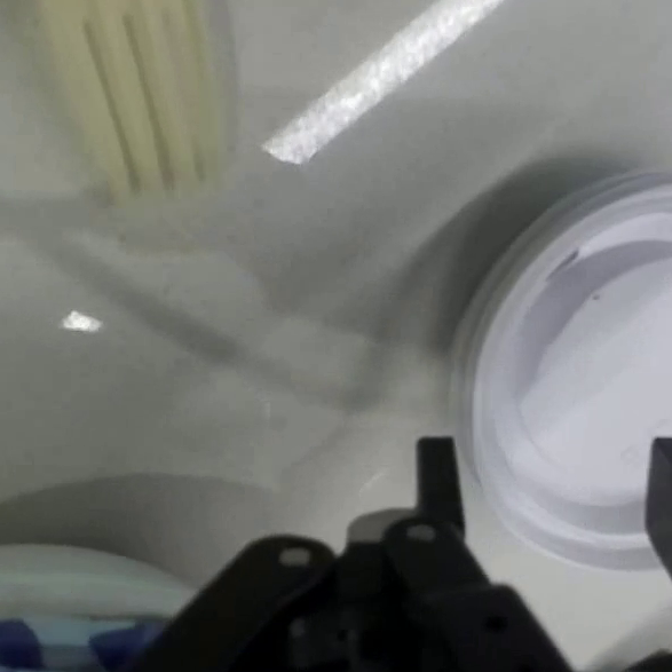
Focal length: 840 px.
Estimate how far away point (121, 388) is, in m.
0.18
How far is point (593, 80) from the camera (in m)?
0.18
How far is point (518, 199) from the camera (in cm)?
19.0
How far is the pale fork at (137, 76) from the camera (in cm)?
15.0
